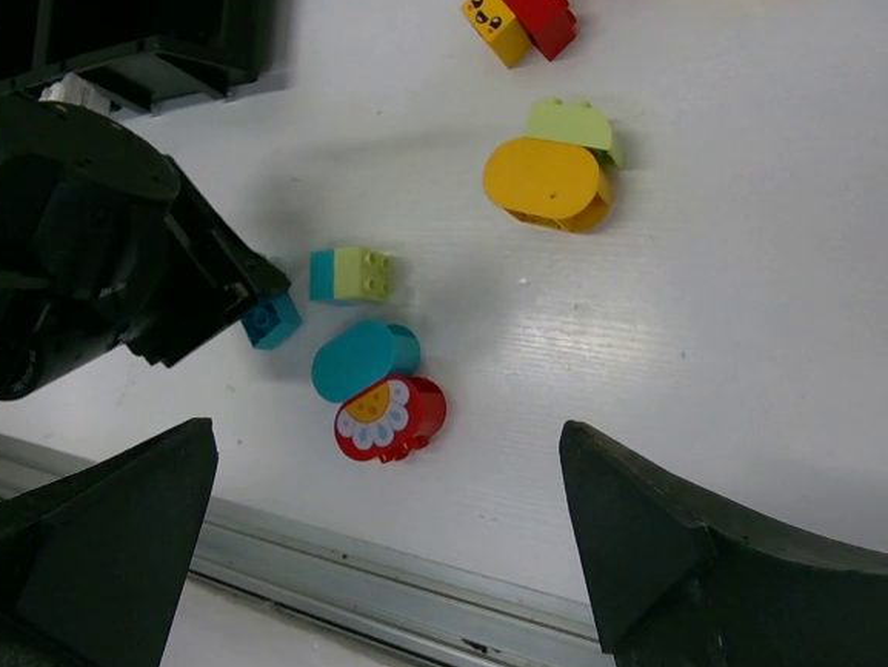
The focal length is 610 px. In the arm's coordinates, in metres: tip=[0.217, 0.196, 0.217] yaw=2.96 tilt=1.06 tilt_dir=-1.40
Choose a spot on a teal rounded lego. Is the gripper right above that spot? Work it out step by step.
Teal rounded lego: at (376, 350)
Spot straight below the gripper: (597, 423)
Offset right in the picture: about -0.117 m
Offset up in the picture: about 0.041 m
Picture right, in the arm's axes = (cos(yaw), sin(yaw)) = (cos(2.96), sin(2.96)) = (-0.984, 0.181)
Picture up, in the arm's axes = (-sin(yaw), cos(yaw)) = (-0.181, -0.984)
Move = offset right * picture right + offset up * picture up = -0.117 * (-0.984, 0.181) + 0.041 * (-0.181, -0.984) = (0.108, -0.062) m
New position = tip + move = (0.217, 0.196) + (0.108, -0.062) = (0.325, 0.134) m
Length of the move = sqrt(0.108^2 + (-0.062)^2) = 0.125 m
Lined up (within 0.02 m)? 0.125 >= 0.02, so no
